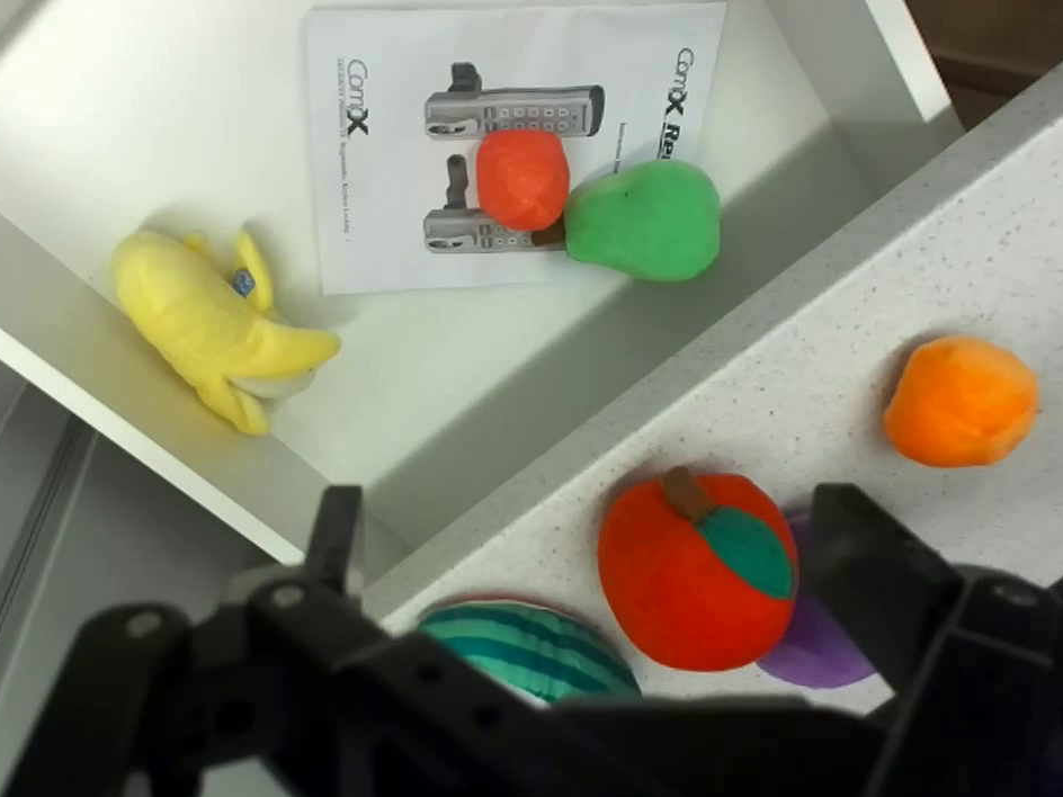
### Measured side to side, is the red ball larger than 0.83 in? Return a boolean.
True

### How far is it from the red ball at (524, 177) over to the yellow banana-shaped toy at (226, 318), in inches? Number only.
6.6

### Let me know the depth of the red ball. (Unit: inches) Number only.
16.3

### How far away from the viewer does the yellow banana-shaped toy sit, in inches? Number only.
16.8

